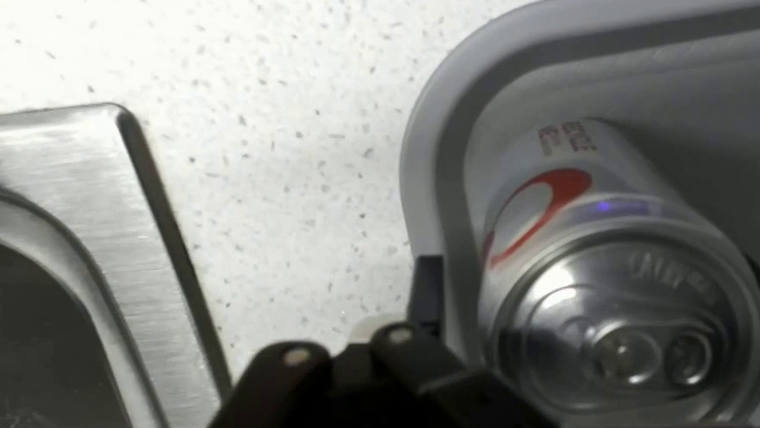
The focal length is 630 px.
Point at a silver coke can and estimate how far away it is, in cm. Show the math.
Pixel: (627, 328)
Edges: (482, 285), (746, 262)
Size in pixels = sqrt((746 - 482)**2 + (285 - 262)**2) = 265 px
Actual size ~ 5.4 cm
Depth = focal length * actual size / size in pixels = 630 * 5.4 / 265 = 12.8 cm
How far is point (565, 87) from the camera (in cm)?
20.9
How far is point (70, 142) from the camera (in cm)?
21.9
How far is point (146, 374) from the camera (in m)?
0.25
